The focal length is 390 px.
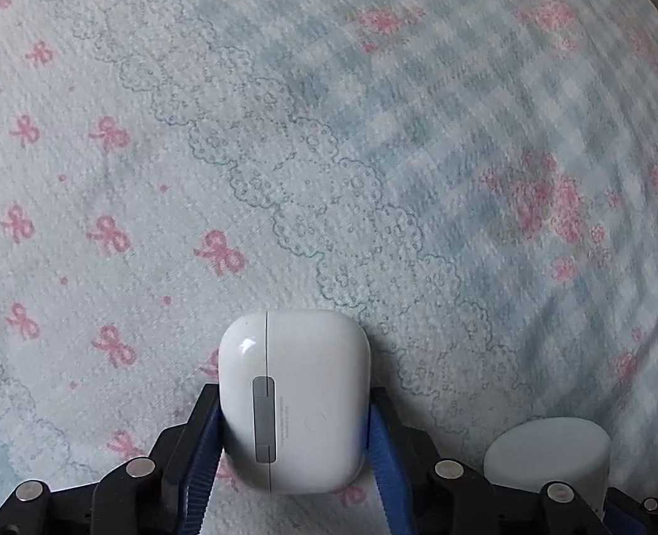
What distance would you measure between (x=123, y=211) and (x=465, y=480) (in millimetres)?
122

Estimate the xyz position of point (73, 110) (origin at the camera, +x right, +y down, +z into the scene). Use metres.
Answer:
(-0.093, -0.062, 0.112)

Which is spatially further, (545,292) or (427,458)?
(545,292)

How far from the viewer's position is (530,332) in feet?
0.40

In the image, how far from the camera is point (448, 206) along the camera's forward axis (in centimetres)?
12.2

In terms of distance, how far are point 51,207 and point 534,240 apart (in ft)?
0.56

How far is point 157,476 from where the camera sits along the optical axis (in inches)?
2.54

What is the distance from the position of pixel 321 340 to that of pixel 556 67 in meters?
0.15

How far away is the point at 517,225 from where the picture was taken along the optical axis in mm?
124

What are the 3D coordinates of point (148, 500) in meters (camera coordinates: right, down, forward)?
(-0.036, 0.046, 0.060)

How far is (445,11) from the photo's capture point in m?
0.13

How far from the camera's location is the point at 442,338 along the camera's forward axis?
4.67 inches

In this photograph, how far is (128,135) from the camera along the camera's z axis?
11.4cm

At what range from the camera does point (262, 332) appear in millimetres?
100

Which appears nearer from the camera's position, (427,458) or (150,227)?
(427,458)

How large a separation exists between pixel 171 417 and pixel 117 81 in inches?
4.77

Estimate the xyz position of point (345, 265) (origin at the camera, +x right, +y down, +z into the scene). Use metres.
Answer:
(0.005, -0.001, 0.118)

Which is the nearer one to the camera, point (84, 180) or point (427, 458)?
point (427, 458)

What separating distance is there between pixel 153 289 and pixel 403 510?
94 mm

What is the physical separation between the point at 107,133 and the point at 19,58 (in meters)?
0.07

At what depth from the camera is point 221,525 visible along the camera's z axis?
10.6cm
